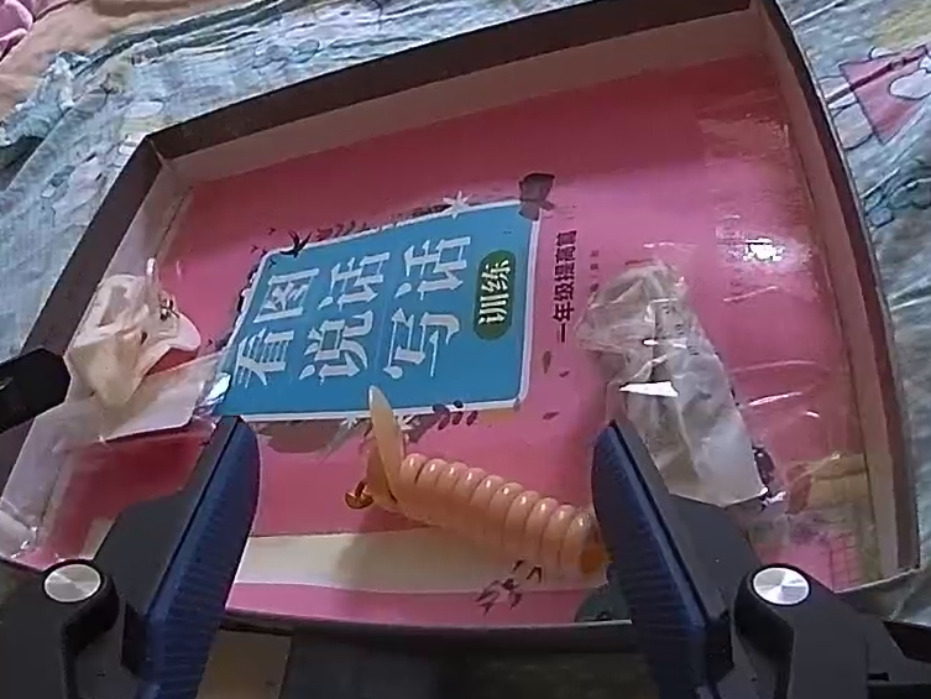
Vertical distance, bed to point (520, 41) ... 2.5 centimeters.
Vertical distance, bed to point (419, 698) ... 2.0 centimeters.
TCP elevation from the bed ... 7.6 centimeters.
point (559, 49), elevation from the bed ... 1.8 centimeters.
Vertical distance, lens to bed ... 18.5 centimeters.
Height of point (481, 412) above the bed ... 0.0 centimeters.
